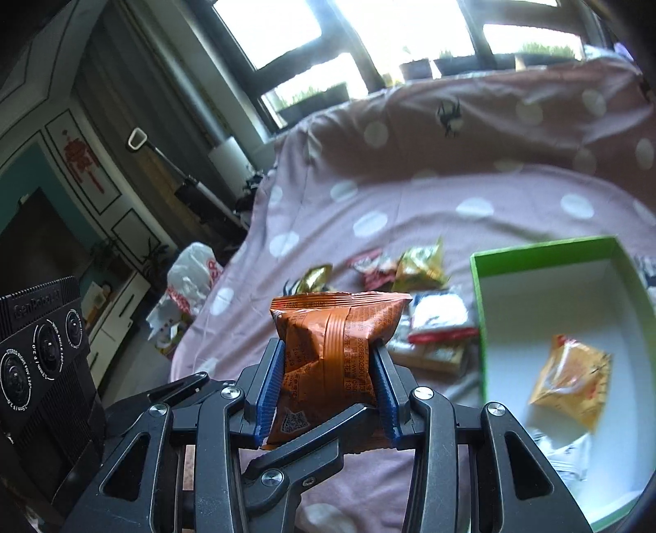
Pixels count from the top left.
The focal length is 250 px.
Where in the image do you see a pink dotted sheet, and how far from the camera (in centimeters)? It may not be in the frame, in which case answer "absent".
(410, 205), 46.2 cm
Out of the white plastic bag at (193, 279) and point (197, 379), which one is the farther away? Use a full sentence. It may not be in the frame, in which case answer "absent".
For the white plastic bag at (193, 279) versus point (197, 379), the deeper object is the white plastic bag at (193, 279).
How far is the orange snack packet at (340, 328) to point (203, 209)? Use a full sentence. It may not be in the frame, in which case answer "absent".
Measured in 3D, the distance from the orange snack packet at (340, 328) to point (203, 209) is 151.5 cm.
